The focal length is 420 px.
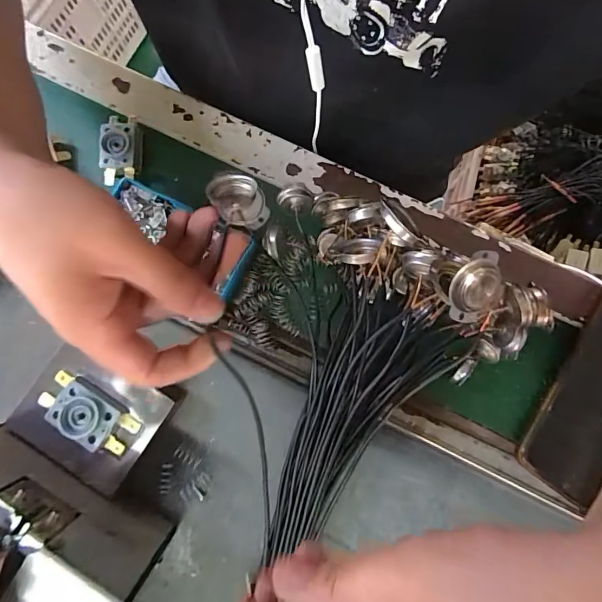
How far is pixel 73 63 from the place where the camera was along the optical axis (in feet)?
1.128

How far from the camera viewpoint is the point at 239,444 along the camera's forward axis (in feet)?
0.983

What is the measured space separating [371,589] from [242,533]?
0.155 m

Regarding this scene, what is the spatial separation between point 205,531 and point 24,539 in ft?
0.355

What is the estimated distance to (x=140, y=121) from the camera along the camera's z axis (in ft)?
1.106

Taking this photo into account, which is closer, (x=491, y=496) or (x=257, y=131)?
(x=491, y=496)

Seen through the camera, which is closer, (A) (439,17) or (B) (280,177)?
(A) (439,17)

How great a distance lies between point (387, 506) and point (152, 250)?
0.224m

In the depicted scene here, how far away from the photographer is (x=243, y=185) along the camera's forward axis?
227mm

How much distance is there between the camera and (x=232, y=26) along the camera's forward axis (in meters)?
0.262

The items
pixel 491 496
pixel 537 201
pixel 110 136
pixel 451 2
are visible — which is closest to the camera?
pixel 451 2

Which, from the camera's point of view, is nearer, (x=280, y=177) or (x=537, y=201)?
(x=280, y=177)

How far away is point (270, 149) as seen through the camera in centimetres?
33.8

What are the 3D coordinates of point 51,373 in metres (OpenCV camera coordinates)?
(-0.153, 0.040, 0.278)

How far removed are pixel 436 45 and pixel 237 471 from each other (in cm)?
29.0

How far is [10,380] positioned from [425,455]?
0.934 ft

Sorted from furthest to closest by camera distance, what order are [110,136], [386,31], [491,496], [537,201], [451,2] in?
[537,201]
[110,136]
[491,496]
[386,31]
[451,2]

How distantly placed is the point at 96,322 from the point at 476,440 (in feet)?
0.900

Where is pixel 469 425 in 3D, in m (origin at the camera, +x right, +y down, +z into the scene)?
(0.129, 0.089, 0.327)

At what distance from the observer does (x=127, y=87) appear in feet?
1.125

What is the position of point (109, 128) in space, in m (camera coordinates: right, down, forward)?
(-0.152, -0.142, 0.325)

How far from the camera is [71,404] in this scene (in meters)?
0.266

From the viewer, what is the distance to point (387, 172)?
532 millimetres
